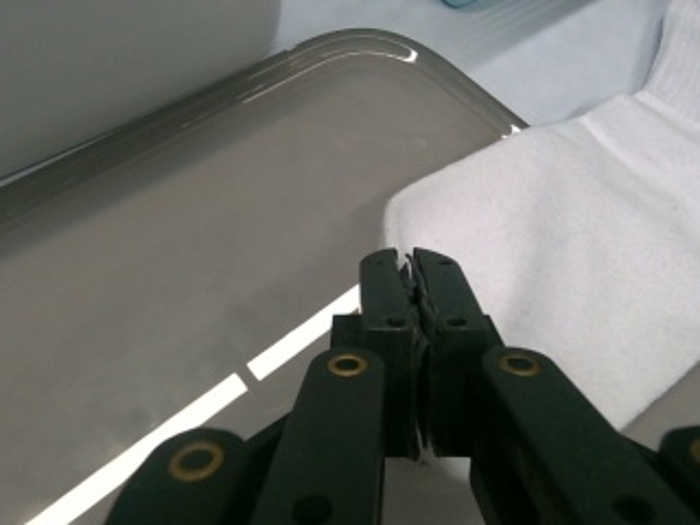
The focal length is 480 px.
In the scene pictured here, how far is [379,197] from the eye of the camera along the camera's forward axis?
0.479 ft

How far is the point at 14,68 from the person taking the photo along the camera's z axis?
0.368ft

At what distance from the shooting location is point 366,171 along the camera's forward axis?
150mm

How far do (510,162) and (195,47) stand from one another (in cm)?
10.3

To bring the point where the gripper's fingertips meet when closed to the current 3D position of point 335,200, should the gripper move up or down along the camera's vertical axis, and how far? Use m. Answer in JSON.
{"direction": "up", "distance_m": 0.026}

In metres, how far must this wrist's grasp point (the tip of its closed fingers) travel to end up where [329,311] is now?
0.02

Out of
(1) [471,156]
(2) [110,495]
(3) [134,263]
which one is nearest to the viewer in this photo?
(2) [110,495]

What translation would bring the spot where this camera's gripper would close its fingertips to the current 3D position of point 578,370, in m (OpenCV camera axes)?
(0.045, 0.019, 0.002)

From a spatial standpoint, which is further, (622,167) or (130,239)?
(622,167)

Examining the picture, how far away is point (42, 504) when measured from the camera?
0.329ft

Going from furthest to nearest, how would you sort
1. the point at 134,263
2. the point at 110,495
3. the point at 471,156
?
the point at 471,156, the point at 134,263, the point at 110,495

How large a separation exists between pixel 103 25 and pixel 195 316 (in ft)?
0.25

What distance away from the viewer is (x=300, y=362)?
0.12 m

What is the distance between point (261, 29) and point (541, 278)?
0.383 ft

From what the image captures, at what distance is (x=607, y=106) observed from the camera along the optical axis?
0.17 metres

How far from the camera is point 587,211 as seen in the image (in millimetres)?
144

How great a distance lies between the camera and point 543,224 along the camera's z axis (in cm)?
13.8

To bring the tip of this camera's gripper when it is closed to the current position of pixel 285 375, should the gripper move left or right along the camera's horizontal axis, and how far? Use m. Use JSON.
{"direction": "left", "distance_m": 0.027}

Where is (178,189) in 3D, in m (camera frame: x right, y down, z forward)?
(-0.050, -0.022, 0.140)

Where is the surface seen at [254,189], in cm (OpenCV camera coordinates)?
(-2.8, -2.2, 14.3)

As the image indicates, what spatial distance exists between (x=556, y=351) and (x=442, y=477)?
43 mm

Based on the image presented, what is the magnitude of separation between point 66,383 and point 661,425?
0.468ft

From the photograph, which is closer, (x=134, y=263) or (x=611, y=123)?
(x=134, y=263)

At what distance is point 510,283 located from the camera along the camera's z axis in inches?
4.97

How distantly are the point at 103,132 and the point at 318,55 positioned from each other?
3.03 inches

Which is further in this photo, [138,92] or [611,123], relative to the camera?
[611,123]

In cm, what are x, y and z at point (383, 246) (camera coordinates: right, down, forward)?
(1.0, -0.5, 13.4)
